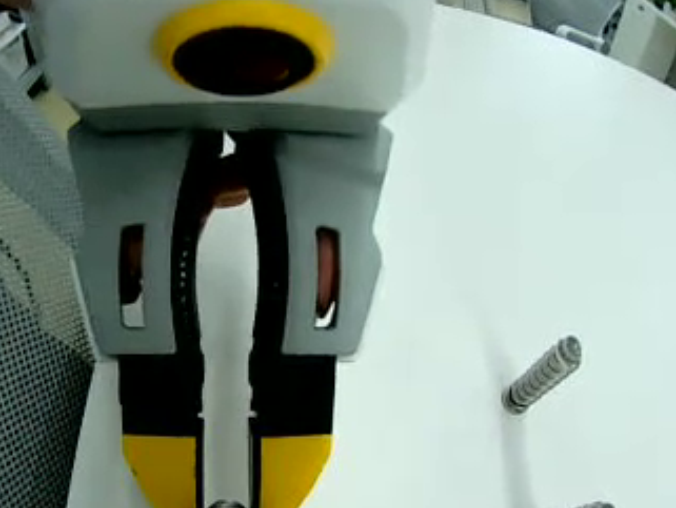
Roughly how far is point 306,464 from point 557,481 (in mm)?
164

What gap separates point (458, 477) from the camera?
0.193 meters

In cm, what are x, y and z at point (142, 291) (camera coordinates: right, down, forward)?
(-5.0, 0.9, 10.5)

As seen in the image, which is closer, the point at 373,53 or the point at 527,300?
the point at 373,53

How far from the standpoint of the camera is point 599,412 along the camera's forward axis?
227 mm

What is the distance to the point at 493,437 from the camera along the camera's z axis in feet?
0.687

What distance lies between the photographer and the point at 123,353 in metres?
0.104

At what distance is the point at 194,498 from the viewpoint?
10.7 cm

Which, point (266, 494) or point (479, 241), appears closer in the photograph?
point (266, 494)

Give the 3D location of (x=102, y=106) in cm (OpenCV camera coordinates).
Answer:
(-4.8, -3.4, 8.2)

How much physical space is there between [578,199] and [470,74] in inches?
7.99

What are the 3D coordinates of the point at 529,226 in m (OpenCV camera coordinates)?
(0.147, -0.025, 0.318)

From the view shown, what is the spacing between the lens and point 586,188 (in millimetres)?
370

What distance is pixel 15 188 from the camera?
0.206 meters

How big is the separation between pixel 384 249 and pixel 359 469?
135 mm

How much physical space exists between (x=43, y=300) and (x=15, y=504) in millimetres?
123

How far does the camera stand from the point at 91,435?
0.578 feet

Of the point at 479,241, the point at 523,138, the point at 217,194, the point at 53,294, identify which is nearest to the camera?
the point at 217,194

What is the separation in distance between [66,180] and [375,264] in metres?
0.214

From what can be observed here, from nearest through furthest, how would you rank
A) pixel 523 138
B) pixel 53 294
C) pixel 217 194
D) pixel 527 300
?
pixel 217 194 → pixel 53 294 → pixel 527 300 → pixel 523 138

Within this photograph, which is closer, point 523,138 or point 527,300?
point 527,300

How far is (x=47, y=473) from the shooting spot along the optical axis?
0.183 m

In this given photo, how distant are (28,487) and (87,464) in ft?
0.165
